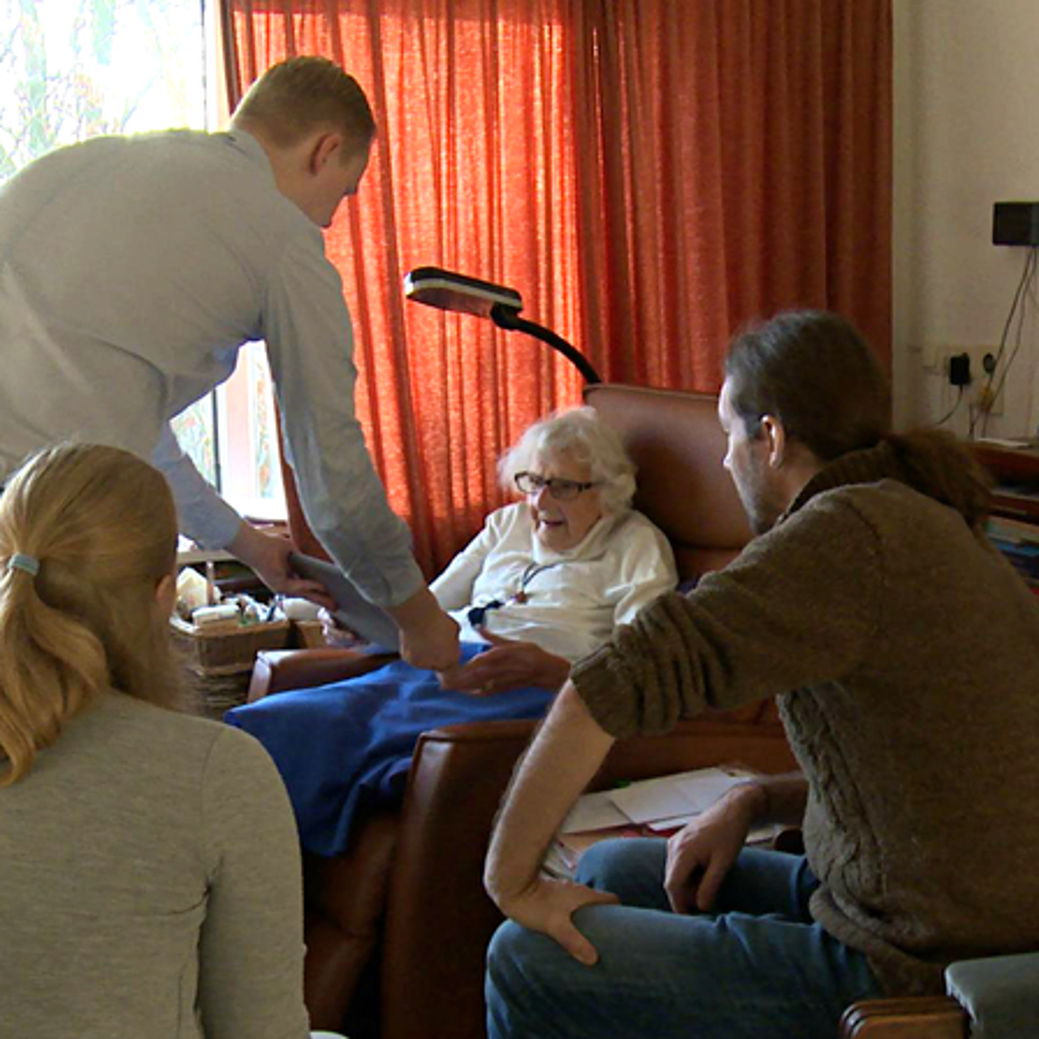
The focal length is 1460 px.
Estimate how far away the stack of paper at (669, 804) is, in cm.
221.9
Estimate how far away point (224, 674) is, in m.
3.312
